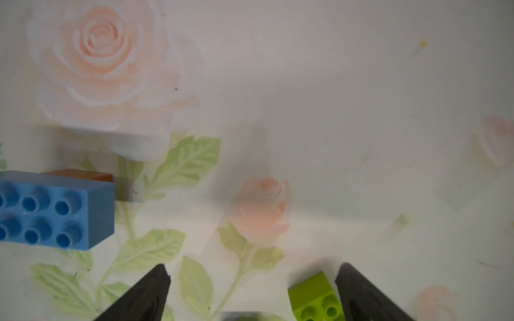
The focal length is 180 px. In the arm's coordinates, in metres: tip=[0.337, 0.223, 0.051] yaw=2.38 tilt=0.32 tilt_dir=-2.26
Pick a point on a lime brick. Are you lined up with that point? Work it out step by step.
Lime brick: at (316, 297)
Spot straight below the gripper: (254, 230)
Gap right in the picture ~ 0.044 m
Gap up in the picture ~ -0.037 m
Picture right, in the arm's axes = (cos(yaw), sin(yaw)) = (cos(2.38), sin(2.38)) = (-0.724, 0.690)
Picture up, in the arm's axes = (-sin(yaw), cos(yaw)) = (-0.690, -0.724)
Move = gap right * picture right + gap up * picture up = 0.044 * (-0.724, 0.690) + (-0.037) * (-0.690, -0.724) = (-0.006, 0.057) m
Goal = tip + move = (0.337, 0.223) + (-0.006, 0.057) = (0.331, 0.280) m
Distance to move = sqrt((-0.006)**2 + 0.057**2) = 0.057 m
Lined up (within 0.02 m)? 0.057 >= 0.02, so no
